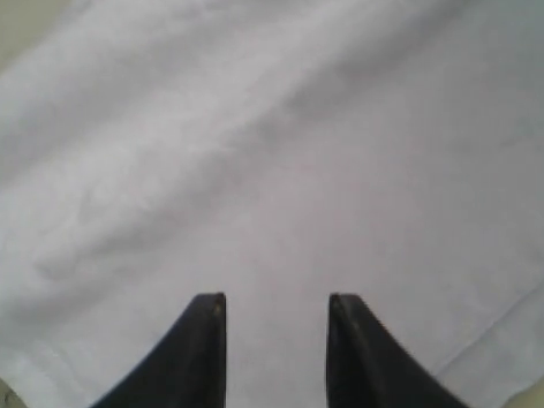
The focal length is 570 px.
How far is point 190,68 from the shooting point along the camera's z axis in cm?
22.2

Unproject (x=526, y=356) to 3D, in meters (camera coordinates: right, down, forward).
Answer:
(0.079, 0.047, 0.180)

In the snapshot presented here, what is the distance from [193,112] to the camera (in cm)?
21.8

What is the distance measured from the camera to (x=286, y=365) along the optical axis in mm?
194

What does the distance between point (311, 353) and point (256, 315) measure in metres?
0.023

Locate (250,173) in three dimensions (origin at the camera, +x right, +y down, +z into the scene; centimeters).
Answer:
(-0.8, -1.1, 20.9)

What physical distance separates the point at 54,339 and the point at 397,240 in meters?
0.130

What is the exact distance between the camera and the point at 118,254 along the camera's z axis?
214mm

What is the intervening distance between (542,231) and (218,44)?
0.135 meters

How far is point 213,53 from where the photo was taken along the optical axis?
221mm

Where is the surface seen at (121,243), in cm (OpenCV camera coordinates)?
(-5.7, 1.5, 21.5)

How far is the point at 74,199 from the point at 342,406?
155 mm

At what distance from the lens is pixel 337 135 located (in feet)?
0.671

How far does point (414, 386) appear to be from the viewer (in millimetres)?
82

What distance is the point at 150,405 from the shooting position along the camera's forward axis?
0.251ft

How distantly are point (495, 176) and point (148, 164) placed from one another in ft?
0.413

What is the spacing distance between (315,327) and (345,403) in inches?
3.77

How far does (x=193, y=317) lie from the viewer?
103mm
